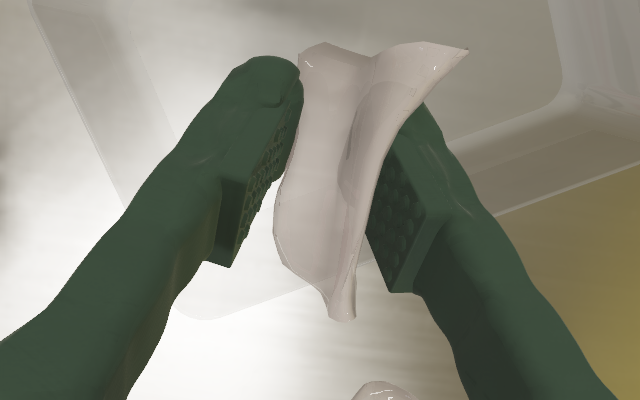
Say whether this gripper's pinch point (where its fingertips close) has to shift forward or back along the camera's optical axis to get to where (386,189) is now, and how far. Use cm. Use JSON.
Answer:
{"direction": "back", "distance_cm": 2.0}

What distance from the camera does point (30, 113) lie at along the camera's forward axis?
0.213 metres

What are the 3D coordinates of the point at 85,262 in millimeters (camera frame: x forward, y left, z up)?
(76, 31, -8)

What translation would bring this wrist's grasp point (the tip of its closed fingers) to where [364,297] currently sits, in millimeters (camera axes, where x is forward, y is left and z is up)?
(114, -19, -59)

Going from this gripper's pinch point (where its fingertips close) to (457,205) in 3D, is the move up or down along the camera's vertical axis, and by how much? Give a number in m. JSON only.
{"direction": "down", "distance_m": 0.018}

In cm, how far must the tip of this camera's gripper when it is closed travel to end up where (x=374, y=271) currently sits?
12.3

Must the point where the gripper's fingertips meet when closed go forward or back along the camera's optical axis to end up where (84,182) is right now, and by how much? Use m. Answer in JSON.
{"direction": "forward", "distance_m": 0.088}

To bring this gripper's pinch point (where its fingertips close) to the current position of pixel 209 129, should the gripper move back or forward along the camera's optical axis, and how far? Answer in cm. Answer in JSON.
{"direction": "back", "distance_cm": 2.9}

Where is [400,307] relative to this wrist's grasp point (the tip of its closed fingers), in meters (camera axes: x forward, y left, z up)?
(0.117, -0.035, -0.064)

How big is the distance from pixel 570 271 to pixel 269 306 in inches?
5.20

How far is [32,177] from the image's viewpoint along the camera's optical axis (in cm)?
22.0

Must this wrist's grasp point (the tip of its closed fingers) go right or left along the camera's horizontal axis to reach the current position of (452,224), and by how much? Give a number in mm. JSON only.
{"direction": "right", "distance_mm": 23}

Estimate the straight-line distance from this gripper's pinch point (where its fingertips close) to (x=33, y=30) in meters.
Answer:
0.130

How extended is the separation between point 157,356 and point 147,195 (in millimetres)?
176

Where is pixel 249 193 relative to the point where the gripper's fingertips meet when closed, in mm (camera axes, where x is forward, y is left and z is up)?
(-33, 13, -16)

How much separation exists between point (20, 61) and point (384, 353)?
0.186 m

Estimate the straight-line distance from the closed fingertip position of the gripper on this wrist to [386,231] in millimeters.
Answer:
33

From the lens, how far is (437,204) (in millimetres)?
103

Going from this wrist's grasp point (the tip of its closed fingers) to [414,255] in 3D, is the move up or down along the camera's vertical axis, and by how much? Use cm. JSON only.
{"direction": "down", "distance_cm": 2.7}

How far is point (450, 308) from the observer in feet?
0.333
